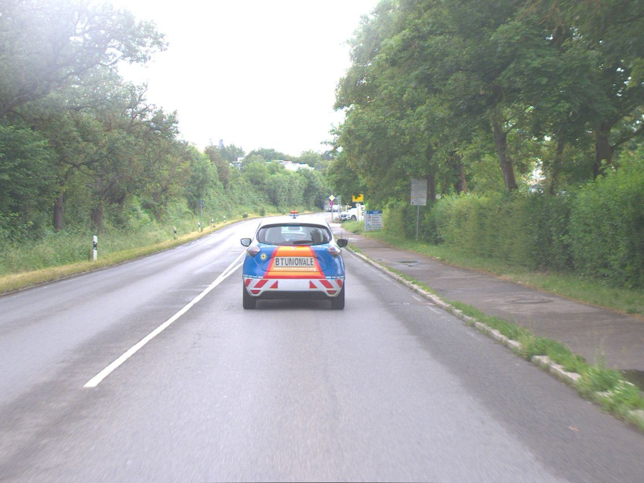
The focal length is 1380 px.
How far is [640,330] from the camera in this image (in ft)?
56.7

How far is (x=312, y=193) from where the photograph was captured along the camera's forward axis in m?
21.8

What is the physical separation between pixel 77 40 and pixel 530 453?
3428 centimetres

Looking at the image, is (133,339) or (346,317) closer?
(133,339)

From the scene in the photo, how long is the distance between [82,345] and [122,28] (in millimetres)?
25924

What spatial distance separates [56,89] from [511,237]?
1537cm

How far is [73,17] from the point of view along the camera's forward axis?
41.4 meters

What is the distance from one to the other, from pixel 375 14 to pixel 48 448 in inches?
2140

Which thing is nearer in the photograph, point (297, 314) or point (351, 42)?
point (297, 314)

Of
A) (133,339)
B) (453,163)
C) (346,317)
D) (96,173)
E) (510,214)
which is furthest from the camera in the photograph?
(96,173)

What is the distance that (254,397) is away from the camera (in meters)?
11.6

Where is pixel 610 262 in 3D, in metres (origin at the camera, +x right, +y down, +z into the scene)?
(5.86, 0.42, 28.04)

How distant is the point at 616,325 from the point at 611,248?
394 inches

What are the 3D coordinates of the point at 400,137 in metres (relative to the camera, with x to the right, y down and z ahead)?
(3.60, -4.72, 63.09)

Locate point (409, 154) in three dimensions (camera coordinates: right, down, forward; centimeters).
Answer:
(421, -413, 6601)

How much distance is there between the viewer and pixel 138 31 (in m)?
41.0

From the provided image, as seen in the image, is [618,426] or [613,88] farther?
[613,88]

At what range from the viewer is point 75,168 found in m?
62.2

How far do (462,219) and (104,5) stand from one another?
19.2m

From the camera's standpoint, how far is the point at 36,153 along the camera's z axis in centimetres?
4946

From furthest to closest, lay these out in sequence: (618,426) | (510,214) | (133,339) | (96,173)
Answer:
(96,173)
(510,214)
(133,339)
(618,426)

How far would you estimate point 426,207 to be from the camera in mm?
70508

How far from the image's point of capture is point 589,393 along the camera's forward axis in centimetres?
1191
